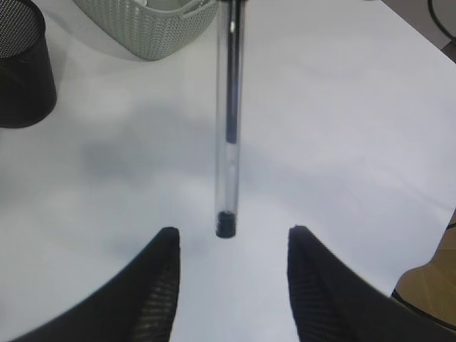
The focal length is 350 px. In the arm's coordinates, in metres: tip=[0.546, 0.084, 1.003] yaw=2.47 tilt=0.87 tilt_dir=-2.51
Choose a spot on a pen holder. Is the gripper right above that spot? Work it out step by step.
Pen holder: at (154, 28)
Spot straight below the gripper: (152, 302)
Gap right in the image ≈ -0.034 m
Gap up in the image ≈ 0.274 m
Image right, in the arm's axes = (cos(yaw), sin(yaw)) = (cos(2.47), sin(2.47)) = (-0.783, 0.622)
Image up, in the arm's axes = (-sin(yaw), cos(yaw)) = (-0.622, -0.783)
Move = gap right × image right + gap up × image up = -0.034 × (-0.783, 0.622) + 0.274 × (-0.622, -0.783) = (-0.144, -0.236) m
Target = tip + move = (0.546, 0.084) + (-0.144, -0.236) = (0.402, -0.152) m
Length of the move = √((-0.144)² + (-0.236)²) = 0.276 m
Lined up (within 0.02 m)? 0.276 ≥ 0.02, so no
